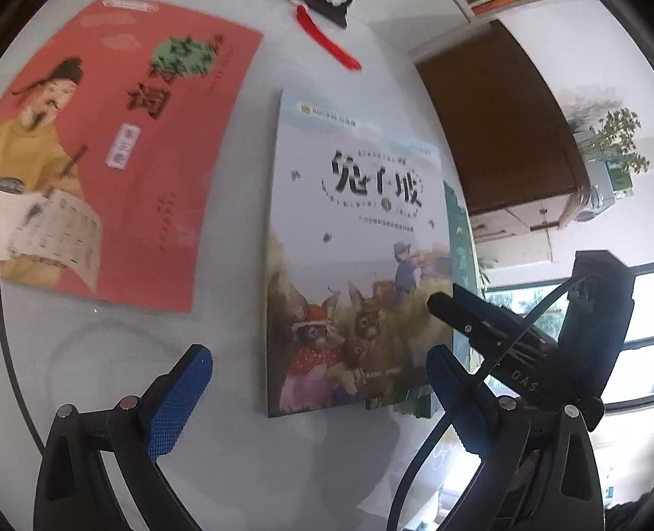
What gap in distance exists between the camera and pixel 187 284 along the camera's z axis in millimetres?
107

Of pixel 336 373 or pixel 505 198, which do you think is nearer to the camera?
pixel 336 373

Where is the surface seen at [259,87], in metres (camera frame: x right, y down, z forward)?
(-0.046, -0.125, 0.150)

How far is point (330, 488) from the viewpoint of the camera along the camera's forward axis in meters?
0.139

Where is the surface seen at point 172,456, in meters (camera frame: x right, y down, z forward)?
(-0.074, 0.092, 0.085)

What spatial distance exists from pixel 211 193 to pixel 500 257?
67.49 inches

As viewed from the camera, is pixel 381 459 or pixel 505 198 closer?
pixel 381 459

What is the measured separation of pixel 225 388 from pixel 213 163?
11.5cm

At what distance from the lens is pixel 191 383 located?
0.083m

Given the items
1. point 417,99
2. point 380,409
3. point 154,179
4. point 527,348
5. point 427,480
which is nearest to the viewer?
point 154,179

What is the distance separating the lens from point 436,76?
423 millimetres

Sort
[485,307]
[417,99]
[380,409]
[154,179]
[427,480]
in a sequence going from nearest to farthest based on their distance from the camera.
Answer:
1. [154,179]
2. [485,307]
3. [380,409]
4. [427,480]
5. [417,99]

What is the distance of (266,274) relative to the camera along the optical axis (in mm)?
137

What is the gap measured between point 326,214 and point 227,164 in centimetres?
6.8

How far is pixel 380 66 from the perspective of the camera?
0.944 feet

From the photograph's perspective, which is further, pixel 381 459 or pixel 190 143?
pixel 381 459

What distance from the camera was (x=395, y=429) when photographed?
0.631ft

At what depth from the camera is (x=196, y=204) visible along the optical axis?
4.48 inches

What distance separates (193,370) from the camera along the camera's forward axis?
0.085m

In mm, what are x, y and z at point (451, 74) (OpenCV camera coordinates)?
(263, -396, 396)

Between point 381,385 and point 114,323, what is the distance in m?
0.165

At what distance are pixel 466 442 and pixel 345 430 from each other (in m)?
0.112

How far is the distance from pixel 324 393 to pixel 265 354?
0.046 m
